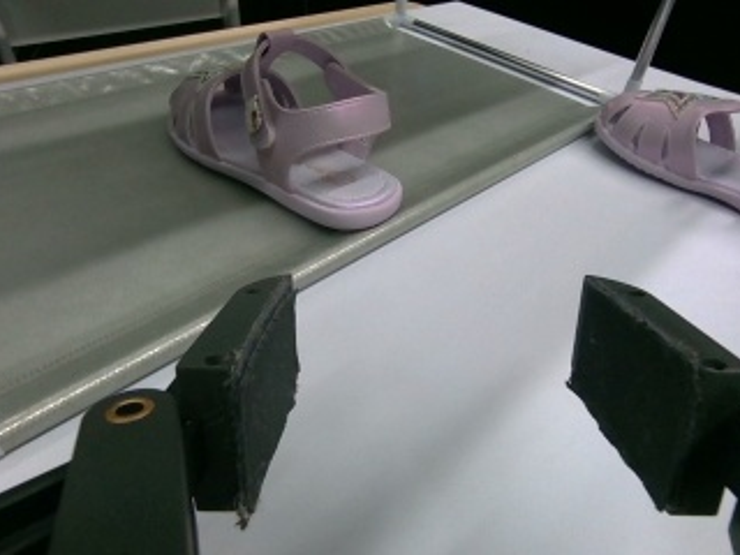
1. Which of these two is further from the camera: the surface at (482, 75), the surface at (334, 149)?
surface at (482, 75)
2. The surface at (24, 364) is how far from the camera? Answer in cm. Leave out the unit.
19.2
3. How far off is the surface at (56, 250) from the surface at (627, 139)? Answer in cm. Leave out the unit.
33.4
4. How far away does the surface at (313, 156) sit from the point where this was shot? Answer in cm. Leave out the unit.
27.3
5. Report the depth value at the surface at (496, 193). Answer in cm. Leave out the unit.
30.0
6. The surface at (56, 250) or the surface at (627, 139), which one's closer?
surface at (56, 250)
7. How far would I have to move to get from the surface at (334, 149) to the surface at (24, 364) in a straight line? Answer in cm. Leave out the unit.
17.5
